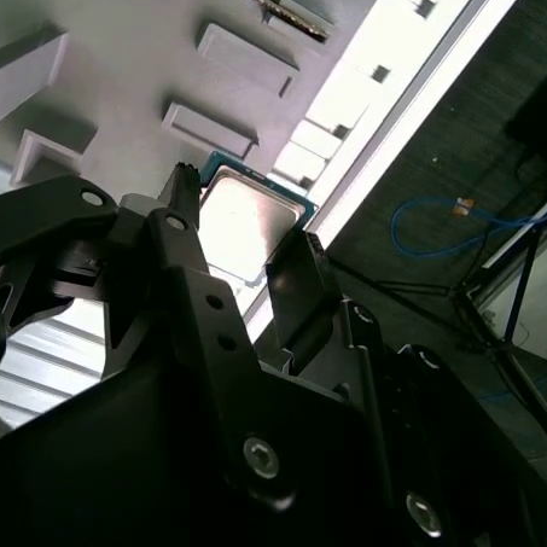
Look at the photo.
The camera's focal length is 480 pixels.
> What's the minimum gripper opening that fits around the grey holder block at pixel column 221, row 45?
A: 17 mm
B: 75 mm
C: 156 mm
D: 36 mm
A: 17 mm
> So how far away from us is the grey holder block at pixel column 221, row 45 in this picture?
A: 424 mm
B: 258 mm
B: 258 mm
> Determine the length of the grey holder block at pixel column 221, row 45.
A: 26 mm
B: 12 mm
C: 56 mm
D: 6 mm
C: 56 mm
